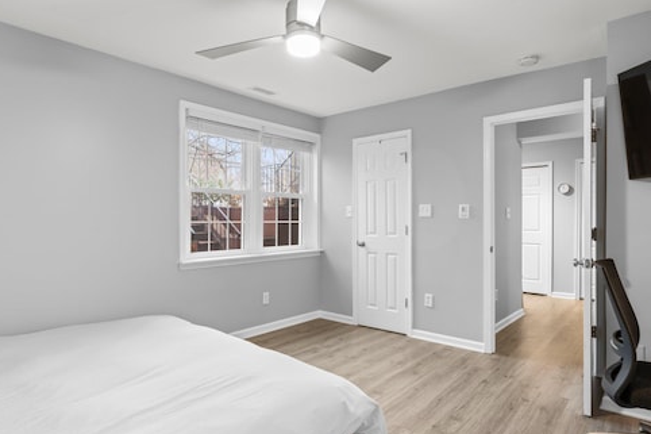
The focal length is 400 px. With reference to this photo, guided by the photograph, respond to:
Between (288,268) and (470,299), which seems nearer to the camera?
(470,299)

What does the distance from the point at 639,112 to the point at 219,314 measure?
11.8ft

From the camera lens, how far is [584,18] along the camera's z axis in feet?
8.31

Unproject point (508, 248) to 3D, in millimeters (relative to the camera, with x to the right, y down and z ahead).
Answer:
(2140, 364, 4661)

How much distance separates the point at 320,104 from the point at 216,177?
55.7 inches

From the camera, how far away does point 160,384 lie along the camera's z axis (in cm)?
177

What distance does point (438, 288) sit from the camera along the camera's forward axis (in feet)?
13.2

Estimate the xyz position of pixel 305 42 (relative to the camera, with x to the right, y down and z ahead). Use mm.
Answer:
(-103, -911, 2100)

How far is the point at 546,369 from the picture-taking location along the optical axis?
3247 mm

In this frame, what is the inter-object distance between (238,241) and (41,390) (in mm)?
2563

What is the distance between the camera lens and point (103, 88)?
10.2ft

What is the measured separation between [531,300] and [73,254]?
582cm

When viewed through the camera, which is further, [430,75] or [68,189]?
[430,75]

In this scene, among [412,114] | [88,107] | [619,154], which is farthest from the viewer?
[412,114]

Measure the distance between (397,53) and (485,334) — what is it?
258 centimetres

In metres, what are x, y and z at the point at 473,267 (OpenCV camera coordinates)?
(1.40, 0.47, 3.78)

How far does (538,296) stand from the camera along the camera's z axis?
6.20 meters

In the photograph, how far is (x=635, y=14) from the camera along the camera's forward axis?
8.17 ft

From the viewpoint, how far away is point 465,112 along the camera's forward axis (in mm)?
3842

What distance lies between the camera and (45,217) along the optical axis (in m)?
2.79

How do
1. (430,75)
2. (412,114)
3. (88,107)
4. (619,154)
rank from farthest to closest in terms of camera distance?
(412,114) → (430,75) → (88,107) → (619,154)

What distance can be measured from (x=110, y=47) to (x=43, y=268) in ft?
5.48

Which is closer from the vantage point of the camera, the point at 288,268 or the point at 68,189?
the point at 68,189
